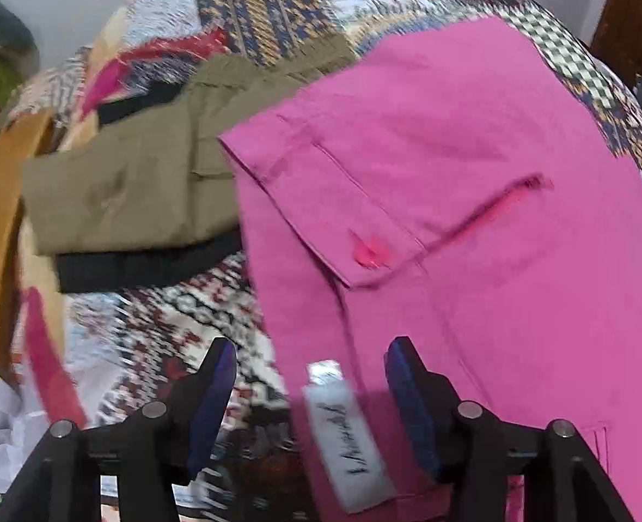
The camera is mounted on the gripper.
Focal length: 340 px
Input: Of the spot at pixel 335,39 and the spot at pixel 251,173, which is a longer way from the camera?
Output: The spot at pixel 335,39 is the farther one.
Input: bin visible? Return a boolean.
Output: False
Input: Is the spot at pixel 341,11 more than 90 centimeters from where the picture was taken? Return a boolean.
Output: False
Input: what's the real distance the spot at pixel 44,356 to the pink button seen at 369,254
Report lengths in cm. Round it. Answer "N/A" if you can't see it.
Output: About 25 centimeters apart.
Input: Point to the olive-green garment, then give the depth in cm. Answer "N/A" if you can't see it.
Output: 136,193, 23 centimeters
Input: Point to a white sewn-in label, then give the depth in cm. Answer "N/A" if you can't see it.
Output: 354,447, 11 centimeters
